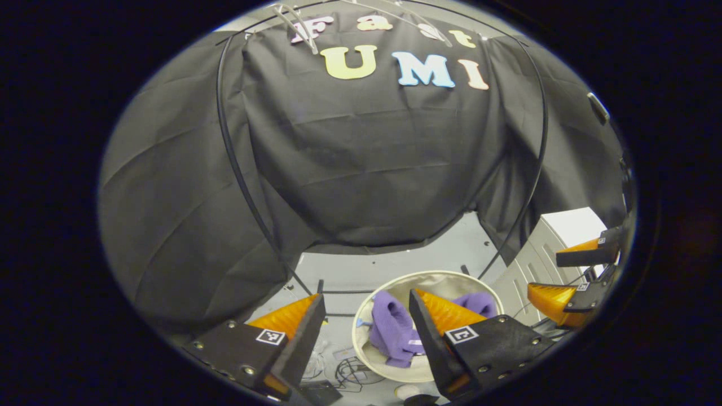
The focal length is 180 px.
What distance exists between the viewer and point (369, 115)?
2.661ft

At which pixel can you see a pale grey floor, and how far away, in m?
(390, 264), 1.234 m

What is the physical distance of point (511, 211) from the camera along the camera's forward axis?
987mm

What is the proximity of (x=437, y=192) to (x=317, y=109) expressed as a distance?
92.9 cm

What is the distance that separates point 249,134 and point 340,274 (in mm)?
1238

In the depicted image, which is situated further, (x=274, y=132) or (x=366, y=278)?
(x=366, y=278)

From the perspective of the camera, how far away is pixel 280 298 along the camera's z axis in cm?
106.6

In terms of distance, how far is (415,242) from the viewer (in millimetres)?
1394

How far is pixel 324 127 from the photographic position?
2.759 ft

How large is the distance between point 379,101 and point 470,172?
2.618 ft

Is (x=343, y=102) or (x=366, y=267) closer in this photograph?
(x=343, y=102)

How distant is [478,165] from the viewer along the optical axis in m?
1.03

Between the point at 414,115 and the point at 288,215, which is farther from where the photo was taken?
the point at 288,215

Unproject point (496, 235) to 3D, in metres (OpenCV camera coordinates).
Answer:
(1.102, 0.300, 1.139)

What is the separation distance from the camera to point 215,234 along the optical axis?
0.72m

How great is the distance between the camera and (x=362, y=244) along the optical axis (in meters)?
1.38

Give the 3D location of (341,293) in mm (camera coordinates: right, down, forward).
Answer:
(-127, 691, 1075)

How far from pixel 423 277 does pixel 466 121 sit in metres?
0.96
